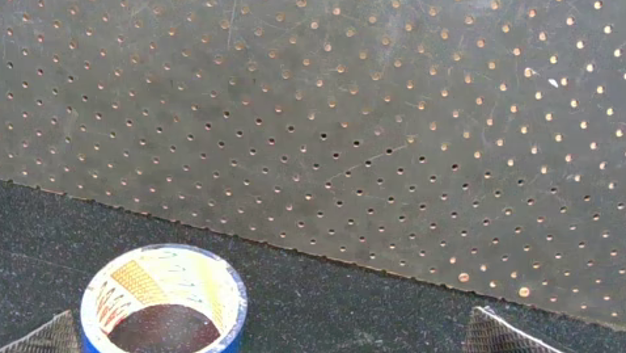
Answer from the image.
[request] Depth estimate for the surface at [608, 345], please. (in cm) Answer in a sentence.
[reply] From the viewpoint of this photo, the surface at [608, 345] is 36.4 cm away.
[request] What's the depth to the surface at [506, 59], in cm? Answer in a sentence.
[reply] In this image, the depth of the surface at [506, 59] is roughly 31.3 cm.
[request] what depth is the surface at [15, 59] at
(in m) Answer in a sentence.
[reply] The camera is separated from the surface at [15, 59] by 0.321 m.
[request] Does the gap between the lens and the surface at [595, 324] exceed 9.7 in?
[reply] yes
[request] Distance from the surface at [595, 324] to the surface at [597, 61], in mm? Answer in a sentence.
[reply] The actual distance between the surface at [597, 61] and the surface at [595, 324] is close to 222 mm.
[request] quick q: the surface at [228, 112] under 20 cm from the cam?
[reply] no
